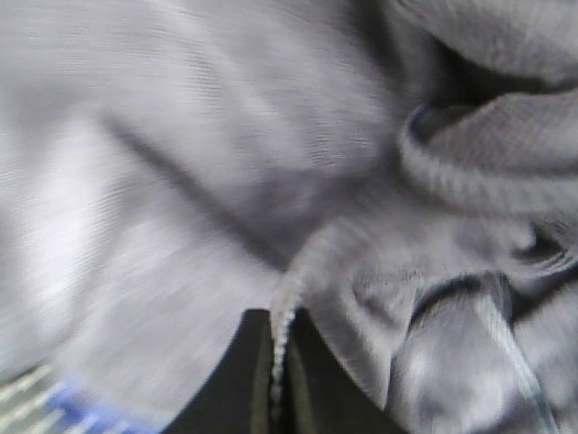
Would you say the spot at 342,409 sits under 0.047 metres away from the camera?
no
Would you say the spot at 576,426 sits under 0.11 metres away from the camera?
no
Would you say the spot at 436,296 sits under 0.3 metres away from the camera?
yes
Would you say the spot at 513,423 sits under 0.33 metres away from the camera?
yes
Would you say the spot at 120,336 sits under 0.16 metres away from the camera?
no
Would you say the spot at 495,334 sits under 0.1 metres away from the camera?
no
